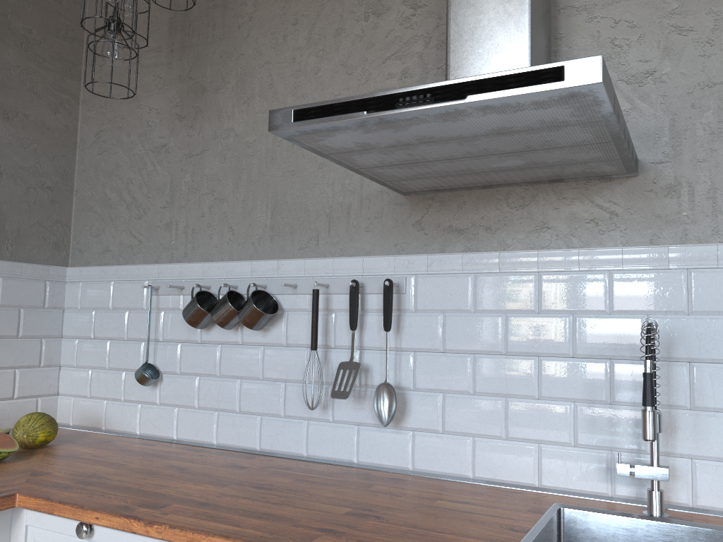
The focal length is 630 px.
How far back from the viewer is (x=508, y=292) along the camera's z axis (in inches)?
71.0

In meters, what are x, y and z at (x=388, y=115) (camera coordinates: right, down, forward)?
(0.00, -0.32, 1.27)

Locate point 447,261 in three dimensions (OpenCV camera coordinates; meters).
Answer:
(0.18, -0.03, 1.89)

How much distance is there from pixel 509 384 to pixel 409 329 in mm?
349

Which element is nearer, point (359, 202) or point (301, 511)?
point (301, 511)

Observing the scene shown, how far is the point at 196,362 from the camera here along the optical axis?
2297 millimetres

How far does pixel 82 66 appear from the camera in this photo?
2.80 m

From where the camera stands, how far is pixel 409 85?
206 centimetres

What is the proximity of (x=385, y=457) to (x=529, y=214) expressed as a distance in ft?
2.82

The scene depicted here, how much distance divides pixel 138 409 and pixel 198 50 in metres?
1.43

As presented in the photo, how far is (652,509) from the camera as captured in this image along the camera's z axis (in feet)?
4.89

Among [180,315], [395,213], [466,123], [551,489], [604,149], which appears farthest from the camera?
[180,315]

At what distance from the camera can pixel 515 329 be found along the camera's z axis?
5.85 feet

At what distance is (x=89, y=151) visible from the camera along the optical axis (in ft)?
8.97

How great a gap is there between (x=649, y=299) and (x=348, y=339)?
2.99 ft

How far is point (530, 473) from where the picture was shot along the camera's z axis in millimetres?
1728

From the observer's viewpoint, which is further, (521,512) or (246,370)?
(246,370)

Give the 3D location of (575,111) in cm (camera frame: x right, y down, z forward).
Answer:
(36, -31, 122)

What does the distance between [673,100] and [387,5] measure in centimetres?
99

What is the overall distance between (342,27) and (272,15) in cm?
32

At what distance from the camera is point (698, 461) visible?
5.10ft

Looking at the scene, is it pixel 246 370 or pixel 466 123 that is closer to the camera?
pixel 466 123

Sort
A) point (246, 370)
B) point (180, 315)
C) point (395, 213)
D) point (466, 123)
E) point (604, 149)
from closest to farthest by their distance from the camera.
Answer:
point (466, 123)
point (604, 149)
point (395, 213)
point (246, 370)
point (180, 315)
